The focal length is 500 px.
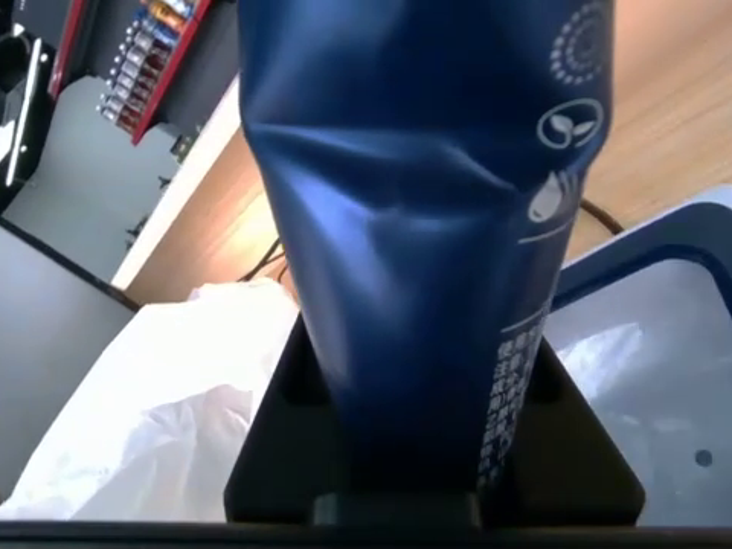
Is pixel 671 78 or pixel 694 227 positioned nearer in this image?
pixel 694 227

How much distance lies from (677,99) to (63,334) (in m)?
0.742

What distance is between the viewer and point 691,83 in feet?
0.836

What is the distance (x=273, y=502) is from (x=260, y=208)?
0.595 m

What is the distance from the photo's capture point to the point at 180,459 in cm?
31.9

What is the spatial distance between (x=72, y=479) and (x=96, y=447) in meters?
0.023

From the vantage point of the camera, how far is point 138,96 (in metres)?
2.060

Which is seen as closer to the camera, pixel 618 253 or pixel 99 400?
pixel 618 253

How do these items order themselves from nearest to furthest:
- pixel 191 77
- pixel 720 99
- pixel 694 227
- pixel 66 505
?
pixel 694 227
pixel 720 99
pixel 66 505
pixel 191 77

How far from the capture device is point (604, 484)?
66 mm

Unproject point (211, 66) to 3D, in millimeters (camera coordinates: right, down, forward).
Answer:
(-617, -835, 2012)

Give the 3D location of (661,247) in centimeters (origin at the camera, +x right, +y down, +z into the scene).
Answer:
(8.6, -0.8, 14.4)

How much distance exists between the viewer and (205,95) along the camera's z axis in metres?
2.104

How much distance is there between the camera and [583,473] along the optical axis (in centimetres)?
6.8

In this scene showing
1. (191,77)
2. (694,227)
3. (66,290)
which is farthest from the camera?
(191,77)

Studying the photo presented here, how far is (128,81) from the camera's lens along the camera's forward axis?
2018 mm

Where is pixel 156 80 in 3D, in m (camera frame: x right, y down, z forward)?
(-0.830, -0.773, 1.994)

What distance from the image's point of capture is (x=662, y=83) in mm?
274

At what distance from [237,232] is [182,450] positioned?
402 millimetres

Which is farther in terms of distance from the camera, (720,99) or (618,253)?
(720,99)

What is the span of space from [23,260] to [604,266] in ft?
2.250

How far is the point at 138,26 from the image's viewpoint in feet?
6.067

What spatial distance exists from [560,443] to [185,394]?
0.277 meters
